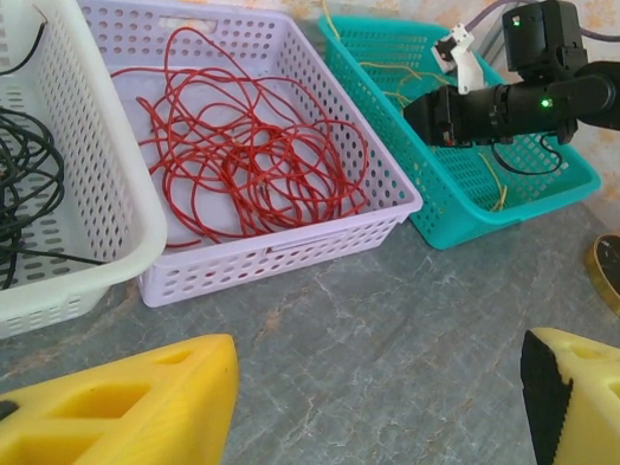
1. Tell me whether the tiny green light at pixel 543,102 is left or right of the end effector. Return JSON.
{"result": "right"}
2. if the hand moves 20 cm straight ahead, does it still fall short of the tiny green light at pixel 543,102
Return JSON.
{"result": true}
